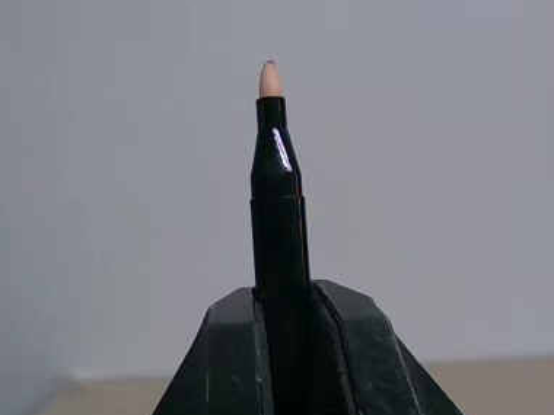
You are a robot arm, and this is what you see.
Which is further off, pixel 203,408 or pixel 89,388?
pixel 89,388
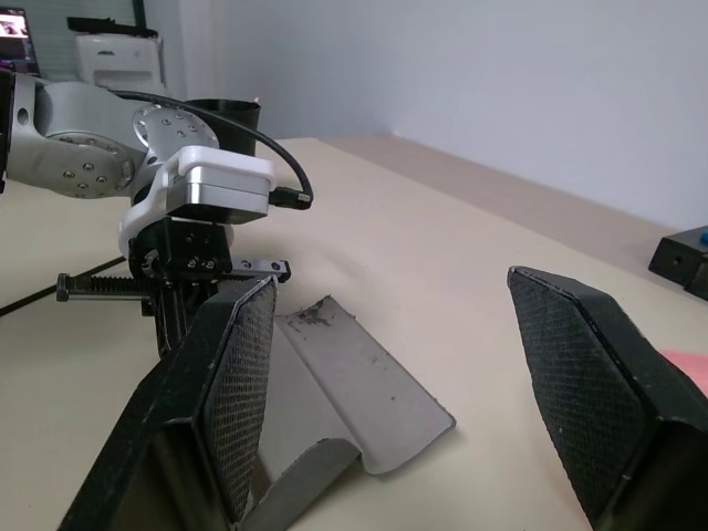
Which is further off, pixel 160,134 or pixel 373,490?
pixel 160,134
